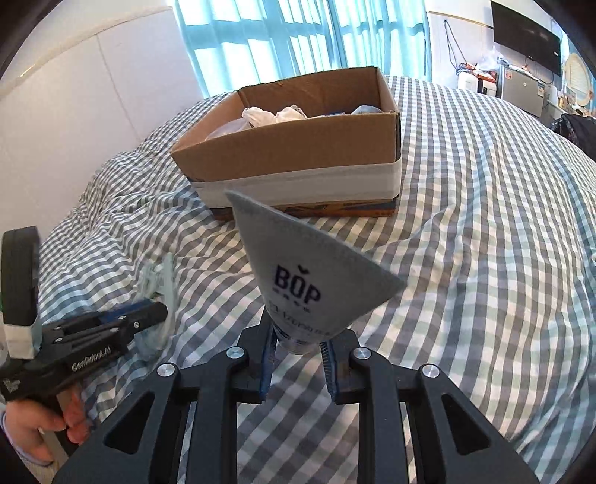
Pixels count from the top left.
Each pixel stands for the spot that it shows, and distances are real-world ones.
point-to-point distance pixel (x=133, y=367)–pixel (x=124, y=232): 0.219 m
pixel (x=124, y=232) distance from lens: 0.283 m
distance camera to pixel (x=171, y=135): 0.509 m
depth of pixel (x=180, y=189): 0.298 m
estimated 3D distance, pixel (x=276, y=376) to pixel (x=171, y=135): 0.642 m
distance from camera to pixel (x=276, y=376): 0.134 m
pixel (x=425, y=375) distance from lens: 0.061 m
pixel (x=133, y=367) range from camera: 0.156 m
